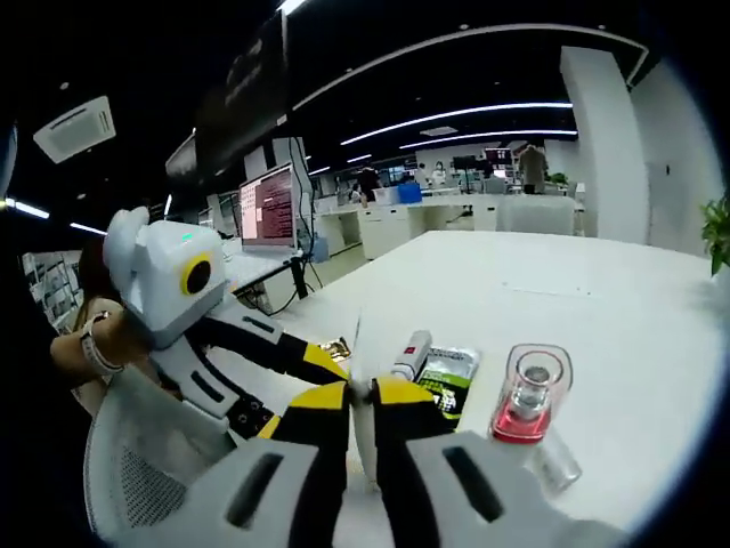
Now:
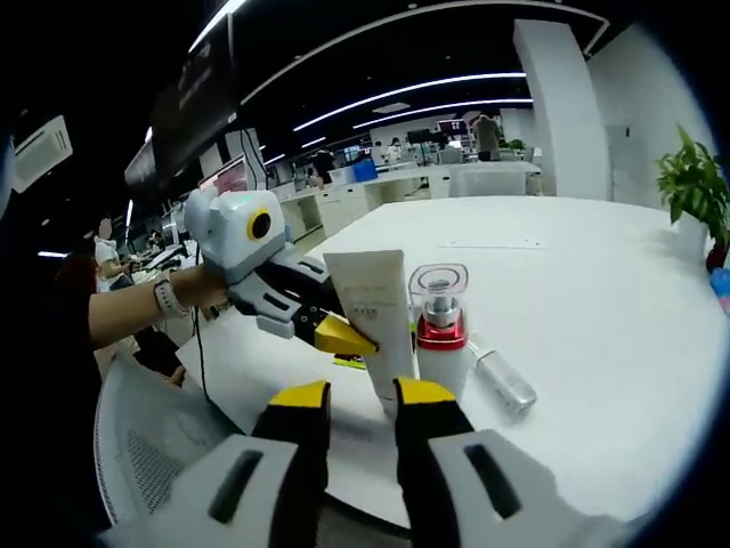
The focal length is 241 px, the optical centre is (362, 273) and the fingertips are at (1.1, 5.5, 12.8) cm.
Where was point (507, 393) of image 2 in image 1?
[554, 469]
